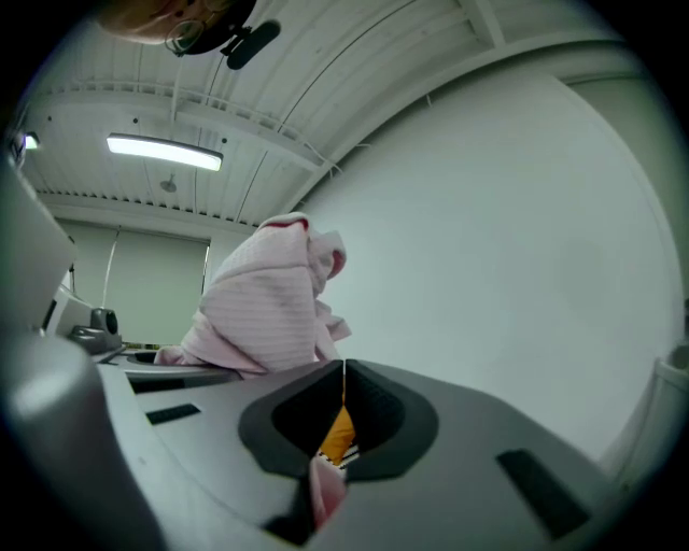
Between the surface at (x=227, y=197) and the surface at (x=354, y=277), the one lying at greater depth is the surface at (x=227, y=197).
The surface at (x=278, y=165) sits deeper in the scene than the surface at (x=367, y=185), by 0.35 m.
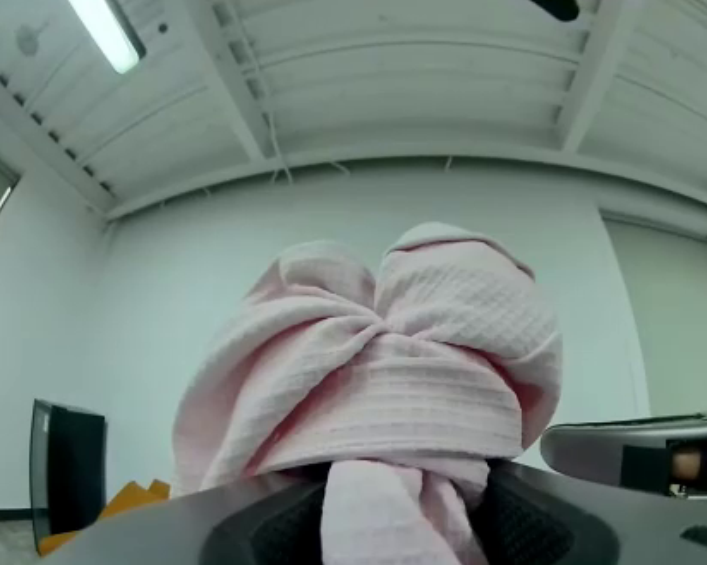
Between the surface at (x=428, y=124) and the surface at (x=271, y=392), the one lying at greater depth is the surface at (x=428, y=124).
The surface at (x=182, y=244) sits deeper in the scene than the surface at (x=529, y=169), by 0.34 m.
